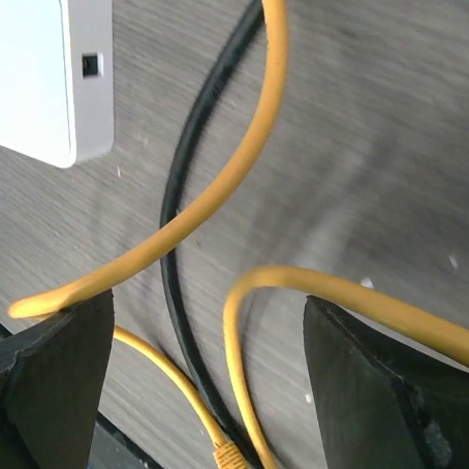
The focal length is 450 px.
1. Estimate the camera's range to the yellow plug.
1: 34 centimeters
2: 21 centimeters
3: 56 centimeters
2
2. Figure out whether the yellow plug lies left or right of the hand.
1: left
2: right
2
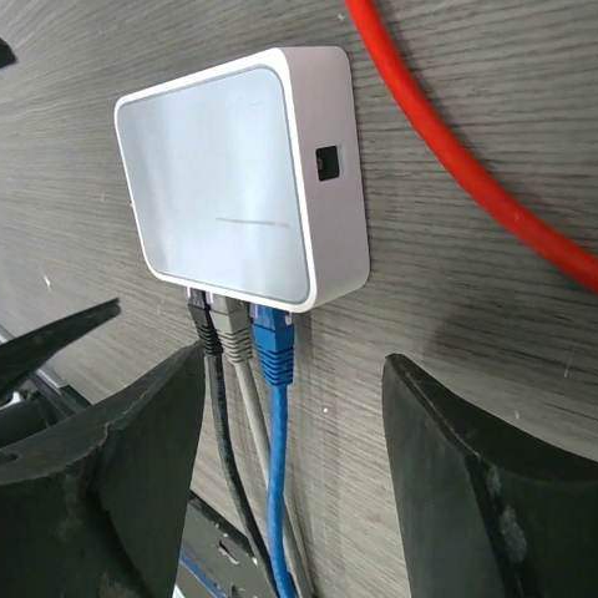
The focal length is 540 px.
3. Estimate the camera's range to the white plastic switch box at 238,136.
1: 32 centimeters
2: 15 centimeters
2
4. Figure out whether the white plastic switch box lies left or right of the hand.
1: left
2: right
1
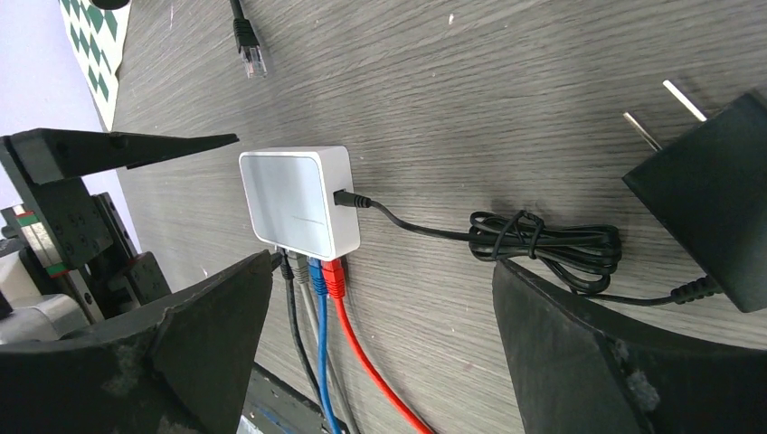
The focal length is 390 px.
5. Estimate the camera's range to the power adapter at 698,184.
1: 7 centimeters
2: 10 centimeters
2
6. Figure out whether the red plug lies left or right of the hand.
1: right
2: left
2
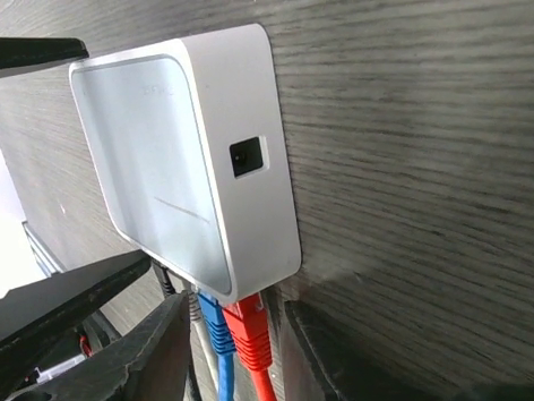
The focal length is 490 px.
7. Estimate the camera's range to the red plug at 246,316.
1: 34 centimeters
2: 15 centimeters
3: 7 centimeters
2
